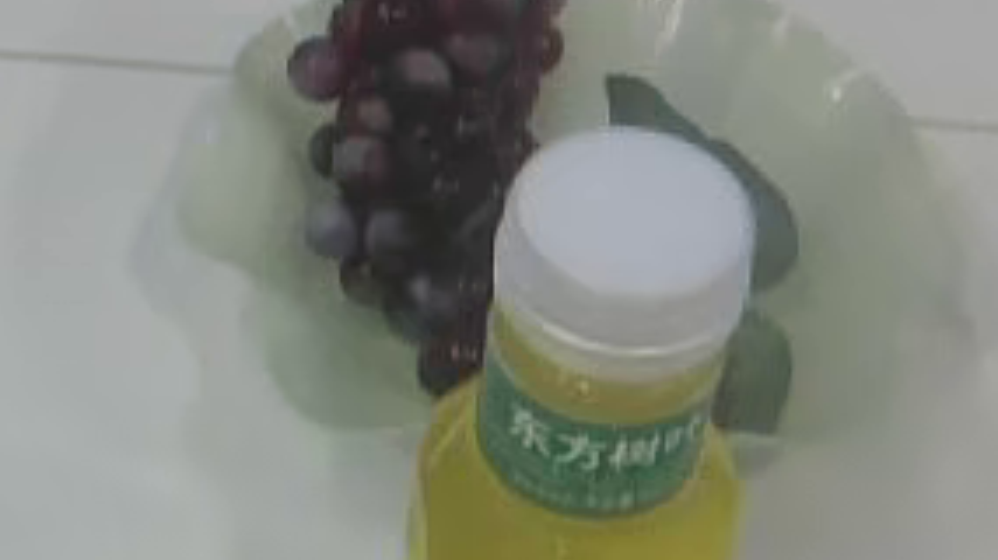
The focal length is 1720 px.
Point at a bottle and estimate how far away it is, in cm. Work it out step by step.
Position in the image: (579, 481)
Opposite edges: (416, 495), (733, 528)
Span in pixels = √((733 − 416)² + (528 − 495)²) = 319 px
Actual span ≈ 5.6 cm
Depth = focal length × actual span ÷ span in pixels = 1720 × 5.6 ÷ 319 = 30.2 cm
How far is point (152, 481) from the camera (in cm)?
46.3
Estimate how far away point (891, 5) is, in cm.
64.0
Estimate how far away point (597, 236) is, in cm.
25.9
